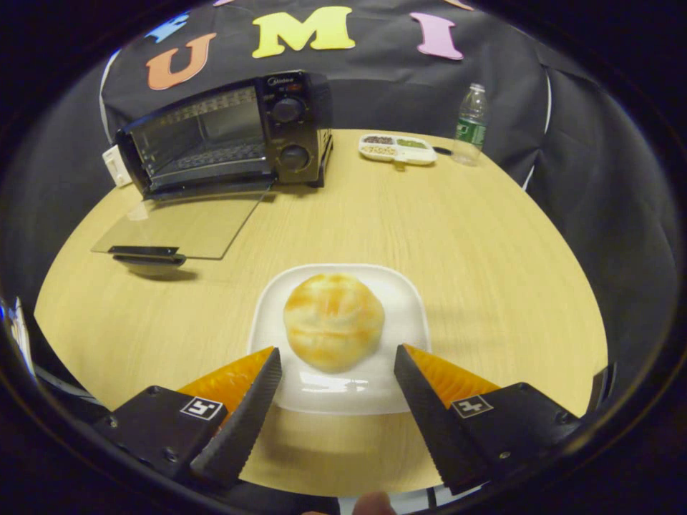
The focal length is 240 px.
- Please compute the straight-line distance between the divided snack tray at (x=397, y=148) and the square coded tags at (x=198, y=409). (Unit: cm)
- 48.9 cm.
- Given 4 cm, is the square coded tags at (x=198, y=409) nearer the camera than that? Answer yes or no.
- No.
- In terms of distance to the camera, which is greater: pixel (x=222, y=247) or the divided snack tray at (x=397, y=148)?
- The divided snack tray at (x=397, y=148).
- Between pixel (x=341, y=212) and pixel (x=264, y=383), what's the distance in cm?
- 23.0 cm.
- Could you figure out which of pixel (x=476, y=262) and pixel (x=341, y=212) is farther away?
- Pixel (x=341, y=212).
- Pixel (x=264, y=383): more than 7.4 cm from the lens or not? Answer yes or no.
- Yes.
